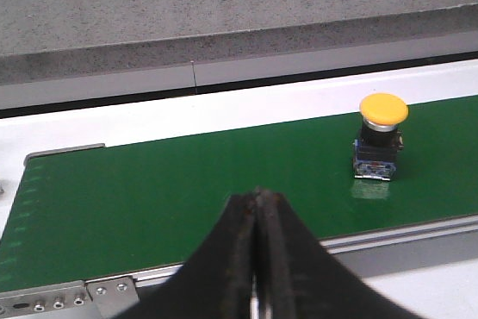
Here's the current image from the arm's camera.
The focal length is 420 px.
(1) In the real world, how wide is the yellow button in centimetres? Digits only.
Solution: 3.8
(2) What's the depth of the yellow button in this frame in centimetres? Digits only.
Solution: 35.3
